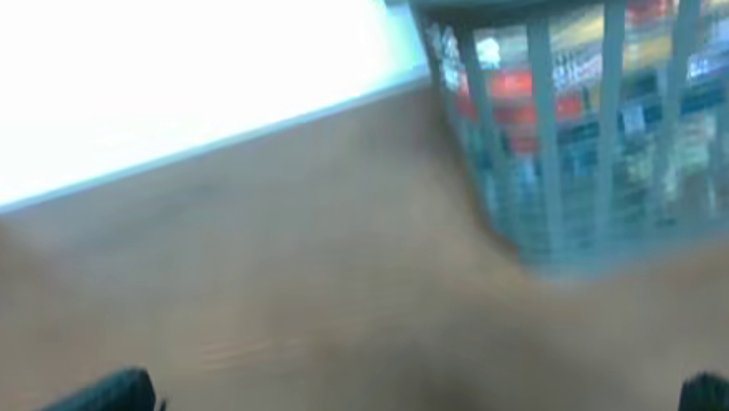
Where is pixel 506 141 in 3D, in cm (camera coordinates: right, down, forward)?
(8.3, -3.7, 30.8)

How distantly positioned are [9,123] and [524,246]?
0.639 metres

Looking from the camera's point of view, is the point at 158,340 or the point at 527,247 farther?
the point at 158,340

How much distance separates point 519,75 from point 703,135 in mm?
137

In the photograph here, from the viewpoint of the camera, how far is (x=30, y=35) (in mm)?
624

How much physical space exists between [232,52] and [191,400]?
1.288 ft

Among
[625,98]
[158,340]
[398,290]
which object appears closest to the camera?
[625,98]

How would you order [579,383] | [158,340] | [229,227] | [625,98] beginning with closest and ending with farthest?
[625,98]
[579,383]
[158,340]
[229,227]

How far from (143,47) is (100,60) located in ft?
0.176

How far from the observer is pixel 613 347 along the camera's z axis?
1.213 feet

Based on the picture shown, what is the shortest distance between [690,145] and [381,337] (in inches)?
10.44

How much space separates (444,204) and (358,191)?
0.322 ft

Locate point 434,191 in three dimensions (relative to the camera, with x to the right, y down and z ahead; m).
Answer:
(0.071, -0.014, 0.536)

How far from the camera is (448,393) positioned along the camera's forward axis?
386mm

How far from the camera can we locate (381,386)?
405mm

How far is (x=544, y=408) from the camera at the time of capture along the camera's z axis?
0.356 metres

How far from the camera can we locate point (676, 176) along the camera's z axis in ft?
1.109

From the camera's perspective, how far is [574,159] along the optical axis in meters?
0.317

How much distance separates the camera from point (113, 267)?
599mm

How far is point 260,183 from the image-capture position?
2.058 ft

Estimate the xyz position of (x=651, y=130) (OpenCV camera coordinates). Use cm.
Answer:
(16.9, -4.4, 30.0)

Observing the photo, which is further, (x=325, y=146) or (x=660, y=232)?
(x=325, y=146)

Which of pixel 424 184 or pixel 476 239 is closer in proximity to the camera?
pixel 476 239
